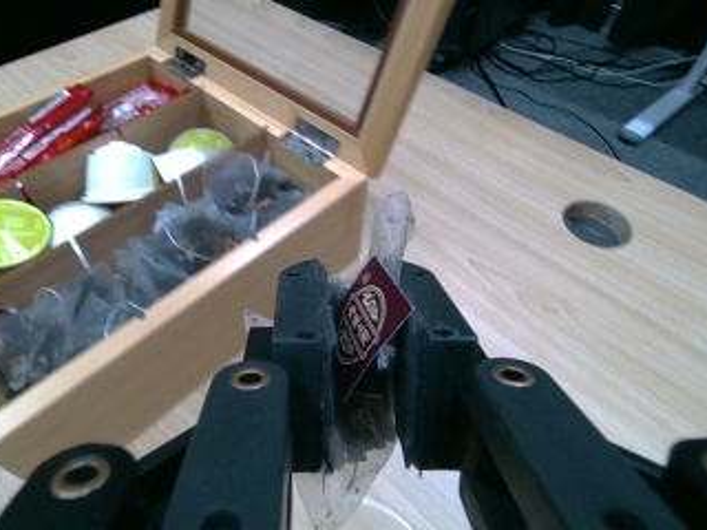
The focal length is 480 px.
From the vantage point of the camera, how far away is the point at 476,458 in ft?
0.240

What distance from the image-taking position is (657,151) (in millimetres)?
1536

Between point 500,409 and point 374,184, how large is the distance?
0.340m

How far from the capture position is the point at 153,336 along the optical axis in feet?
0.703

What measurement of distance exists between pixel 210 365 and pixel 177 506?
9.21 inches

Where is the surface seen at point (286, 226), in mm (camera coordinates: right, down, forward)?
(-37, -21, 257)

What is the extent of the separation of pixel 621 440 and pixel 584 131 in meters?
1.514

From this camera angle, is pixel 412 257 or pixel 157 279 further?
pixel 412 257

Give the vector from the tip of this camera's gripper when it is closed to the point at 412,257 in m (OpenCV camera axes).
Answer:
(0.042, -0.012, 0.235)

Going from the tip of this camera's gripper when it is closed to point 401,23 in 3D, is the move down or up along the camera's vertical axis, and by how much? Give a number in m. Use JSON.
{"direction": "up", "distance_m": 0.134}

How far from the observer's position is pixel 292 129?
1.018 ft

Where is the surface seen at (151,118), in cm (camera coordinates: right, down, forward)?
(-13.8, -10.1, 31.7)

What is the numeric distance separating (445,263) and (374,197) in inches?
3.15

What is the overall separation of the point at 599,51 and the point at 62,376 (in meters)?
2.178

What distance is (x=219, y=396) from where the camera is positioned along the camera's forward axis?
0.064 m

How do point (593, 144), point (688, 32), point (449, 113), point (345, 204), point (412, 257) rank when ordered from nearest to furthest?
point (345, 204), point (412, 257), point (449, 113), point (593, 144), point (688, 32)

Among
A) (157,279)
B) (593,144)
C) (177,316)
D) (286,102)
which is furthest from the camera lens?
(593,144)

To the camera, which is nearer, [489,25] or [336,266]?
[336,266]

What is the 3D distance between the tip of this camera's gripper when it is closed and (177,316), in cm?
13.7

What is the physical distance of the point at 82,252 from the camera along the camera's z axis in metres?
0.249

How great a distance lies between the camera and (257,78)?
1.064 ft

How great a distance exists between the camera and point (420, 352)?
0.077 m

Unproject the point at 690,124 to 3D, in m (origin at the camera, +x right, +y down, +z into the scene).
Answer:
(1.076, -0.451, 1.635)

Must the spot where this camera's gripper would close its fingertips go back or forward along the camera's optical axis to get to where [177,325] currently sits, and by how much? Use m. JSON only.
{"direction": "forward", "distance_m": 0.112}

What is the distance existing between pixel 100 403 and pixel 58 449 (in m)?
0.028

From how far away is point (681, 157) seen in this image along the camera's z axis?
1.522 meters

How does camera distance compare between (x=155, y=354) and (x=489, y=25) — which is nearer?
(x=155, y=354)
